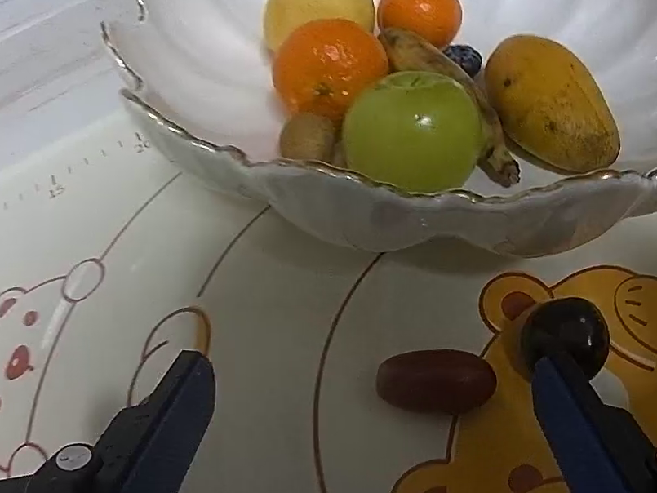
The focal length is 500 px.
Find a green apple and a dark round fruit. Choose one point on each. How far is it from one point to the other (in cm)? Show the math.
Green apple: pixel (412, 132), depth ≈ 15.6 cm
Dark round fruit: pixel (566, 324), depth ≈ 13.5 cm
Gap across the image ≈ 7.2 cm
Depth gap = 15.6 - 13.5 = 2.1 cm
Distance = √(gap across the image² + depth gap²) = √(7.2² + 2.1²) = 7.5 cm
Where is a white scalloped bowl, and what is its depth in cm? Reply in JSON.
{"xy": [195, 62], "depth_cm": 22.1}
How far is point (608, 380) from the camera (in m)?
0.15
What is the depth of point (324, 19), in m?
0.20
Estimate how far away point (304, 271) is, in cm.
17.7
